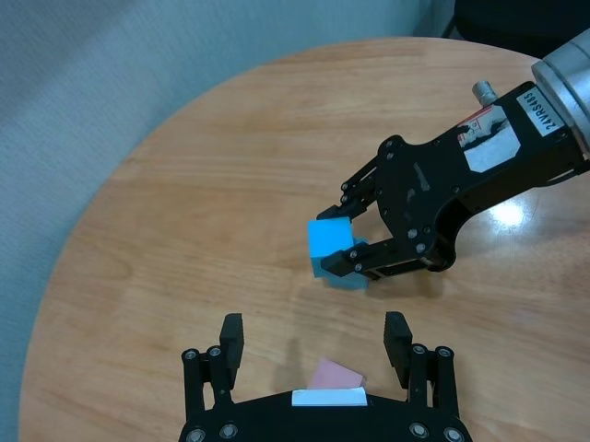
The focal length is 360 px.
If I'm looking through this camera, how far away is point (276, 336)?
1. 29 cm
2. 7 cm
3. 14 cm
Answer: 1.
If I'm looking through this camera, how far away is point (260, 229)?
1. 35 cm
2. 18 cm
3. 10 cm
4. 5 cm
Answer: 1.
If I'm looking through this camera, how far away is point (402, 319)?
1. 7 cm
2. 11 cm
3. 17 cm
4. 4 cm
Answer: 3.
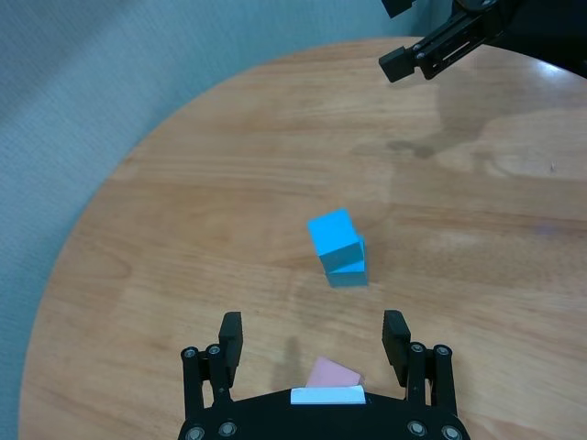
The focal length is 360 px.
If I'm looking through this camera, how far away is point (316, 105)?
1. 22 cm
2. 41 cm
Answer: 2.
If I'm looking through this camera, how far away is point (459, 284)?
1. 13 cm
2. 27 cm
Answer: 2.
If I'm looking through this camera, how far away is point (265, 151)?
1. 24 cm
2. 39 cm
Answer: 2.
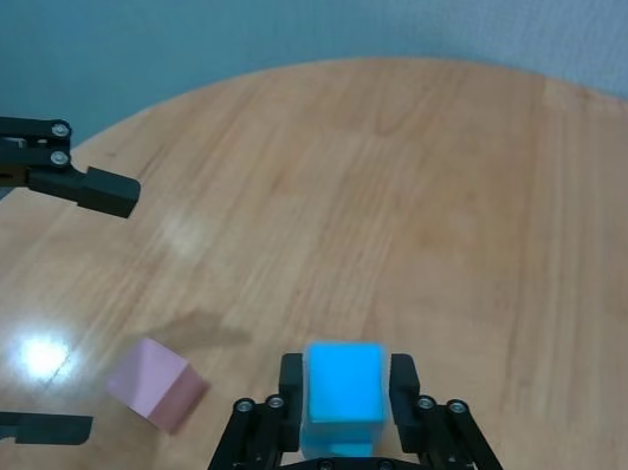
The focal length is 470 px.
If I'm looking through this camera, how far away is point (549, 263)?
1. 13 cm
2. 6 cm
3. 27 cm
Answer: 3.
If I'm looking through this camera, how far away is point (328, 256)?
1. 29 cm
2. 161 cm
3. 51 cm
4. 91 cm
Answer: 1.
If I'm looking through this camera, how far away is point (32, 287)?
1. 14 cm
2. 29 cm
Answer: 2.
